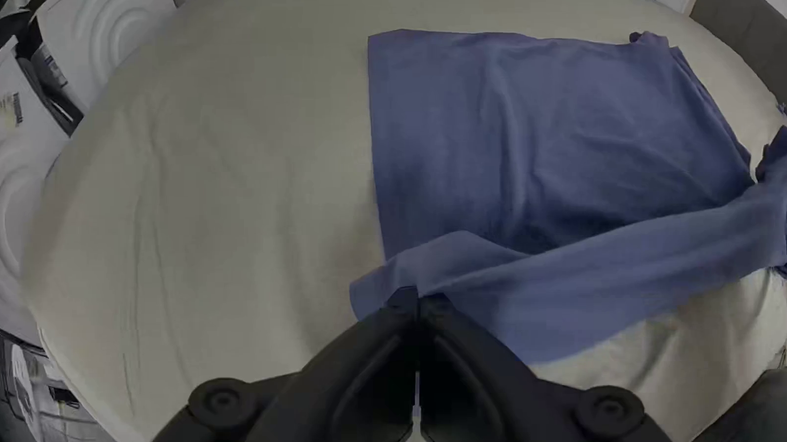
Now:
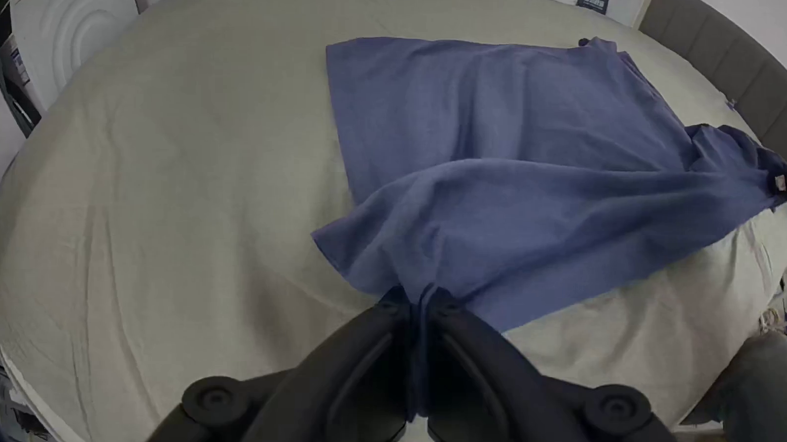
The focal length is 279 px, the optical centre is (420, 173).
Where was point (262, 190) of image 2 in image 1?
[304, 197]
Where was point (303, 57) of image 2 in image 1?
[343, 53]
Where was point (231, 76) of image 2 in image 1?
[271, 74]
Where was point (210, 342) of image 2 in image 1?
[253, 340]
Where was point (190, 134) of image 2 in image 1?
[232, 136]
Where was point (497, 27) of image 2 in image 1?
[543, 16]
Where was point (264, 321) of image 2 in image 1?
[304, 324]
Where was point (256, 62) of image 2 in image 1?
[296, 59]
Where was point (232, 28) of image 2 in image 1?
[271, 21]
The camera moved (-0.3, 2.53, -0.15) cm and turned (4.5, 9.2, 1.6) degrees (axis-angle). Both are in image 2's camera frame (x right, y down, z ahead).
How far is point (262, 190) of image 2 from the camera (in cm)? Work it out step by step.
Same point in image 1: (304, 197)
Lens distortion: too large to triangulate
Depth ≈ 19.7 cm
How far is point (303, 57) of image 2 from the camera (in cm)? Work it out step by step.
Same point in image 1: (343, 53)
Lens distortion: too large to triangulate
Depth ≈ 32.4 cm
